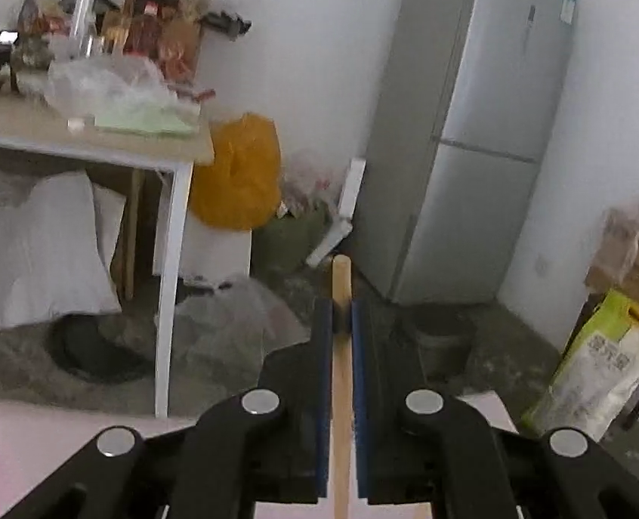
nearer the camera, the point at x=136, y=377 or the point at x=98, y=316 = The point at x=136, y=377.
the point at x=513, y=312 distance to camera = 7.0 ft.
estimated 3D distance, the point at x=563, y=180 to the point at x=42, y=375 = 6.9 ft.
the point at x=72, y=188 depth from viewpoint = 4.3 ft.
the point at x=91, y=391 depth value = 3.7 ft.
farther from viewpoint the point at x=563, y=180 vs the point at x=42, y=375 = The point at x=563, y=180.
